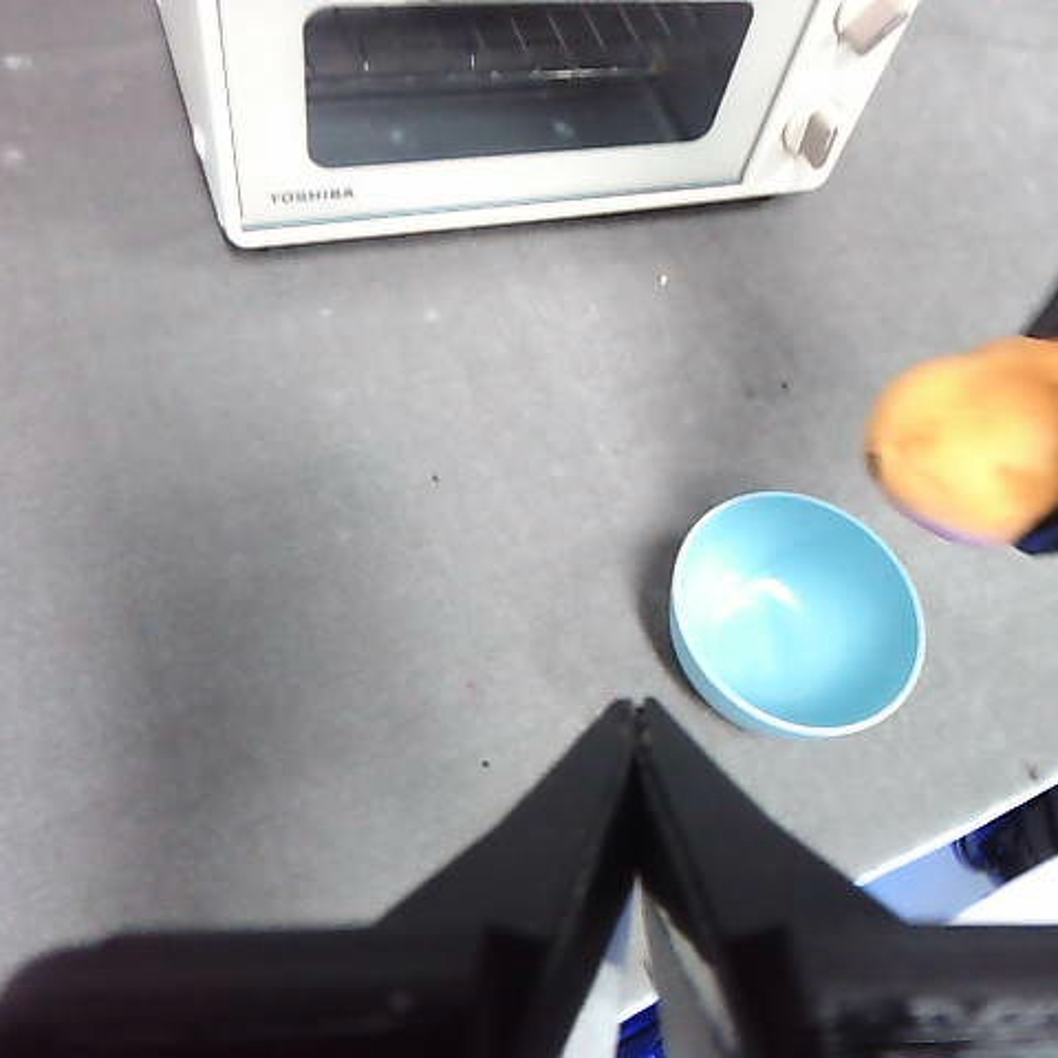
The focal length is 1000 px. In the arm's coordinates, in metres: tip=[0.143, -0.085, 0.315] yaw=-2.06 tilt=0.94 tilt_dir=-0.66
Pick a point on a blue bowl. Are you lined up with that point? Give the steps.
Blue bowl: at (796, 611)
Spot straight below the gripper: (449, 1037)
Gap right in the picture ≈ 0.152 m
Gap up in the picture ≈ 0.191 m
Picture right, in the arm's axes = (cos(yaw), sin(yaw)) = (cos(-2.06), sin(-2.06)) = (-0.470, -0.883)
Picture up, in the arm's axes = (-sin(yaw), cos(yaw)) = (0.883, -0.470)
Move = gap right × picture right + gap up × picture up = 0.152 × (-0.470, -0.883) + 0.191 × (0.883, -0.470) = (0.097, -0.224) m
Target = tip + move = (0.143, -0.085) + (0.097, -0.224) = (0.240, -0.309) m
Distance to move = √(0.097² + (-0.224)²) = 0.244 m
Lined up (within 0.02 m)? 0.244 ≥ 0.02, so no
